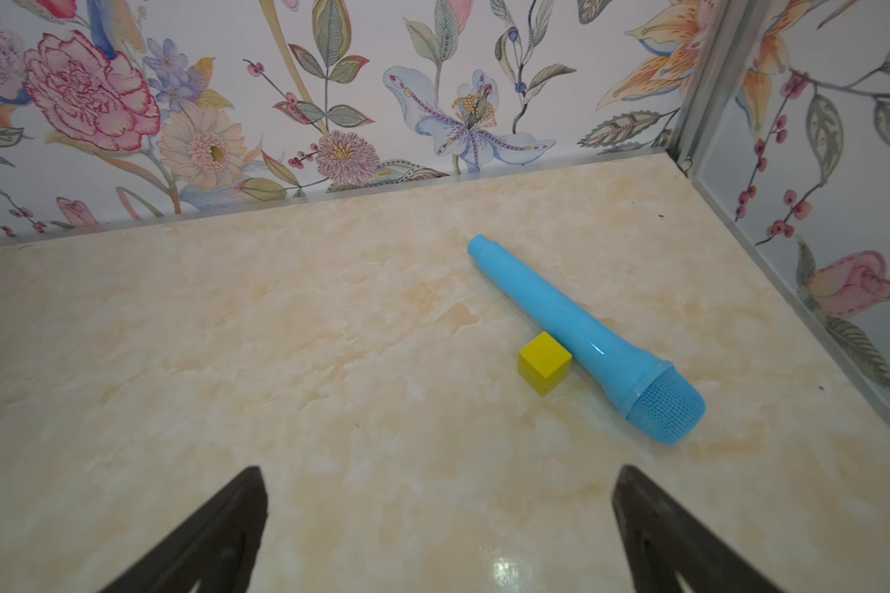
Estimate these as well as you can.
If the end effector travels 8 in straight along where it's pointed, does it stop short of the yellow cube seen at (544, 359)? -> no
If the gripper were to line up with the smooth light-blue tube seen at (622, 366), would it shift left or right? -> That's right.
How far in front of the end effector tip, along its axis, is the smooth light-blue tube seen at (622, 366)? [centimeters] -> About 14.2 cm.
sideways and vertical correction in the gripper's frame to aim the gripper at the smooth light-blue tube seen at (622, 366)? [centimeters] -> It's 12.9 cm right and 7.1 cm down in the gripper's frame.
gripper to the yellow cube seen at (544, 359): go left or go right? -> Right!
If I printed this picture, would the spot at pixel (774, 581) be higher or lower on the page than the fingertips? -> In the picture, the spot at pixel (774, 581) appears lower than the fingertips.
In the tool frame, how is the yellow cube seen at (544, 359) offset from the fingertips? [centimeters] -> Measured from the fingertips in the gripper's own frame, the yellow cube seen at (544, 359) lies 8.1 cm right, 8.4 cm down and 16.5 cm forward.
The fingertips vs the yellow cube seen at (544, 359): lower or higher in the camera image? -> The fingertips are lower in the camera image.
